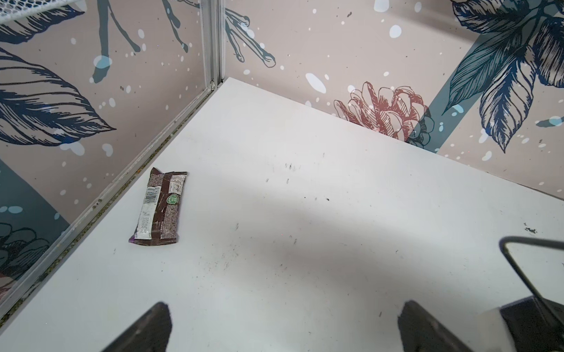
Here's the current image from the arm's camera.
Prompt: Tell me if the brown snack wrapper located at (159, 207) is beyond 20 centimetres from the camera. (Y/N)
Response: Y

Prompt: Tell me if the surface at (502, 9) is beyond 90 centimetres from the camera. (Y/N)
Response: N

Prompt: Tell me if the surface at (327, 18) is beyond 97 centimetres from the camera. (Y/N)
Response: N

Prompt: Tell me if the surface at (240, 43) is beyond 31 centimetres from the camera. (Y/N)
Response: Y

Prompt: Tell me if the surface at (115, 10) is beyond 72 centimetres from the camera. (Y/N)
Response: N

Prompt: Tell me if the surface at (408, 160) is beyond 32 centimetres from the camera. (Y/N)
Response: Y

